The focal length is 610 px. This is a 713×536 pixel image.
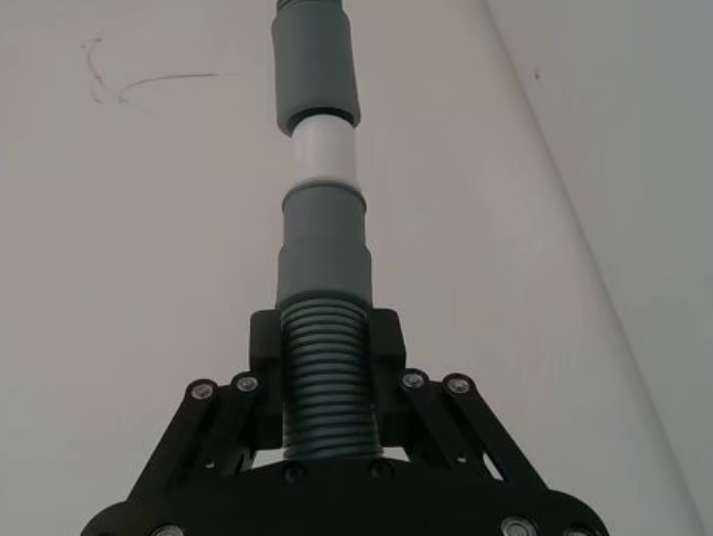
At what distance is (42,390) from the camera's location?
42.2cm

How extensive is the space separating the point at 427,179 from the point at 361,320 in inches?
14.69

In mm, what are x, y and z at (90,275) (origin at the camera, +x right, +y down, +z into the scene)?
(-208, 6, 464)

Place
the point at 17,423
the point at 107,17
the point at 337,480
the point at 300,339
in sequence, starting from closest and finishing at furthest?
the point at 337,480, the point at 300,339, the point at 17,423, the point at 107,17

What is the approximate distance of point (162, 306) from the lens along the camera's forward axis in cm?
46.1

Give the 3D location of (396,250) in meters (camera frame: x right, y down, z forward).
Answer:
(0.031, -0.014, 0.487)

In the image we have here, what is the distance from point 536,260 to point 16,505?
41.1cm

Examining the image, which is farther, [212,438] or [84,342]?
[84,342]

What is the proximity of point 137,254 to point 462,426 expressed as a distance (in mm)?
391

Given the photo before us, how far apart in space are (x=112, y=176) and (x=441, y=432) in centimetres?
44.4

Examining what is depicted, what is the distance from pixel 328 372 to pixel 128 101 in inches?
18.20

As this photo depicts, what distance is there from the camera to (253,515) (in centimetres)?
10.4

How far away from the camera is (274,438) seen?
146 millimetres

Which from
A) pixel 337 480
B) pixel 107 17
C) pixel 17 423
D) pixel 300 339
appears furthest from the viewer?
pixel 107 17

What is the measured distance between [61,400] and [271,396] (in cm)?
33.9

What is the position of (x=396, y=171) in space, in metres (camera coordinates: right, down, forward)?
(0.034, -0.082, 0.521)

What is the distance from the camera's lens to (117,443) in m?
0.413

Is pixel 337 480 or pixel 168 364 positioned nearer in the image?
pixel 337 480

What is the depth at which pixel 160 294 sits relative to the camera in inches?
18.31

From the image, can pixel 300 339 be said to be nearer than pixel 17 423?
Yes

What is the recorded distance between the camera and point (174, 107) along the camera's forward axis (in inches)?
21.13

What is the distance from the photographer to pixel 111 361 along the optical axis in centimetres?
43.8

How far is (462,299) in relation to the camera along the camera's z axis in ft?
1.548
